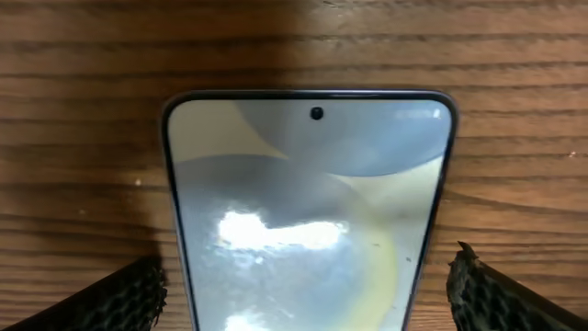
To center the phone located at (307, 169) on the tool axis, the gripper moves 0.5 cm right and 3.3 cm up.
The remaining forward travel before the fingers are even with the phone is 0.7 cm.
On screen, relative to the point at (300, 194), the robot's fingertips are lower.
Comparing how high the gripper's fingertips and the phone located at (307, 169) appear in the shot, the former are lower.
